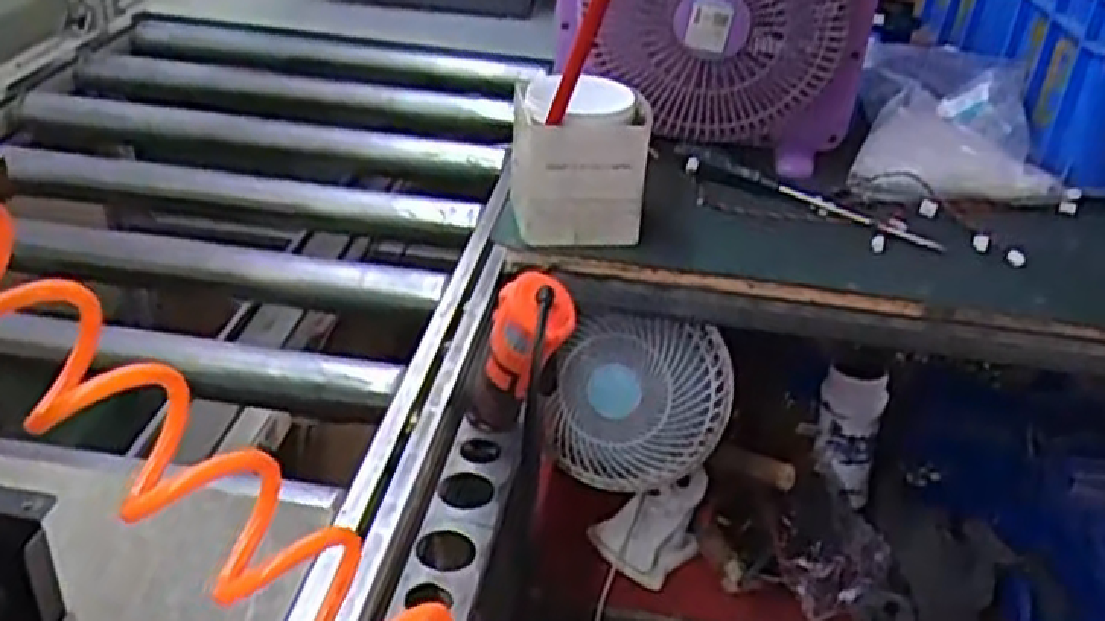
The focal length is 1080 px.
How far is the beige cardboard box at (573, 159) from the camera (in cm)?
94.2
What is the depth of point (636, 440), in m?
0.996
